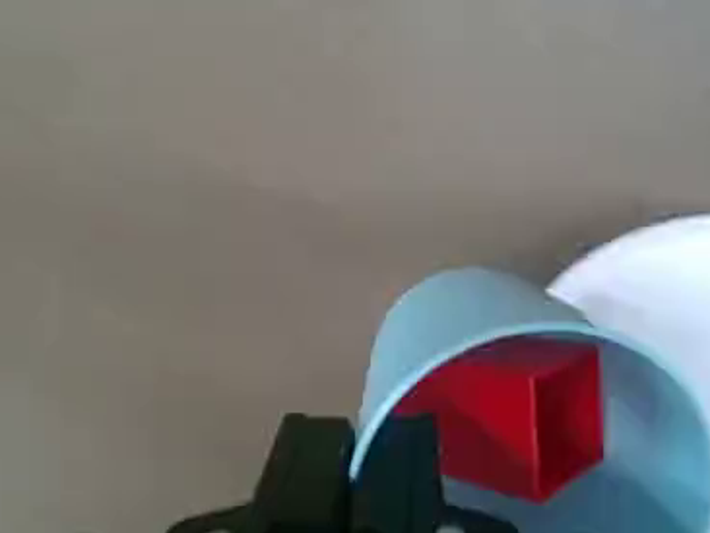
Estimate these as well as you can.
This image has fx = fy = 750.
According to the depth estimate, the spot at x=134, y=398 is 39cm from the camera.
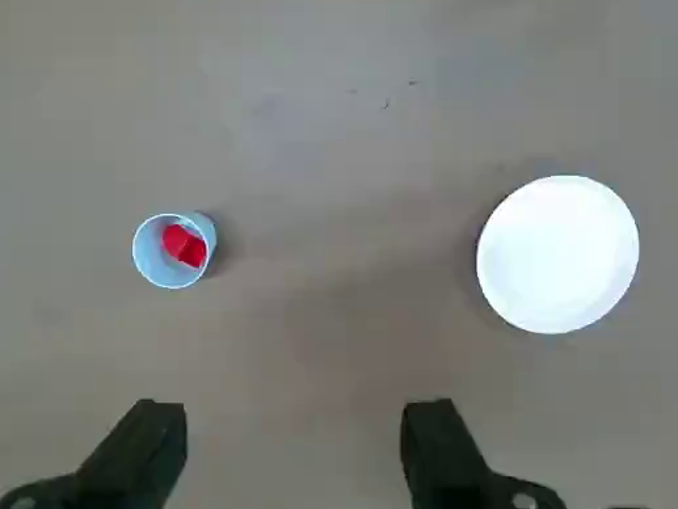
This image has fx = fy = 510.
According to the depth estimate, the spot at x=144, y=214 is 57cm from the camera.
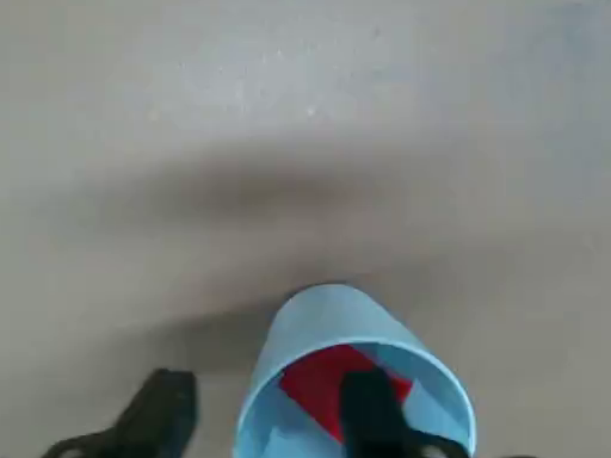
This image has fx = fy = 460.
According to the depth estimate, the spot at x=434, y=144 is 21cm from the camera.
